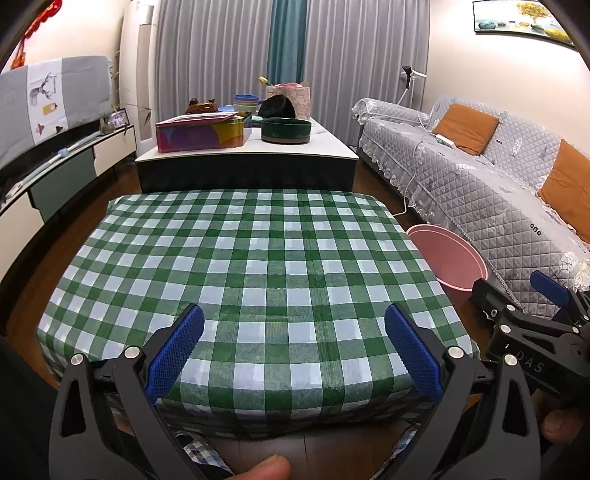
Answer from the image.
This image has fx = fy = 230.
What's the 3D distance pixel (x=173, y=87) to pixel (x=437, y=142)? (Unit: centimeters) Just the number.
245.8
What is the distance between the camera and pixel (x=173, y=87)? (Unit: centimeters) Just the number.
170.6
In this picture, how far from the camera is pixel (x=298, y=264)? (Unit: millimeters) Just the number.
359
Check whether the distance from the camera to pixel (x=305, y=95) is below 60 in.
yes
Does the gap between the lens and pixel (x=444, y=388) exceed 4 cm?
yes
